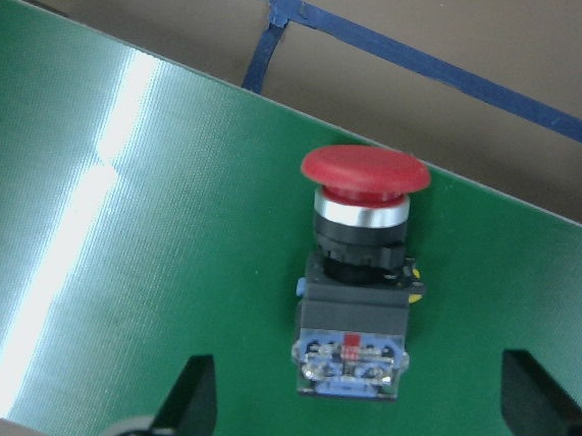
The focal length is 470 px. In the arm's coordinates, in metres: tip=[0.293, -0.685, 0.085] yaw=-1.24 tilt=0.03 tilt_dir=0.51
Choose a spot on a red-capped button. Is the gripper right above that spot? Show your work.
Red-capped button: pixel (357, 175)
Spot straight below the gripper: (354, 362)
Gap right in the image ≈ 0.002 m
Gap up in the image ≈ 0.064 m
Image right, in the arm's axes = (cos(yaw), sin(yaw)) = (cos(-1.24), sin(-1.24)) = (0.325, -0.946)
Image up, in the arm's axes = (-sin(yaw), cos(yaw)) = (0.946, 0.325)
Move = gap right × image right + gap up × image up = 0.002 × (0.325, -0.946) + 0.064 × (0.946, 0.325) = (0.061, 0.019) m
Target = tip + move = (0.293, -0.685) + (0.061, 0.019) = (0.354, -0.666) m
Length of the move = √(0.061² + 0.019²) = 0.064 m
Lined up (within 0.02 m)? 0.064 ≥ 0.02, so no
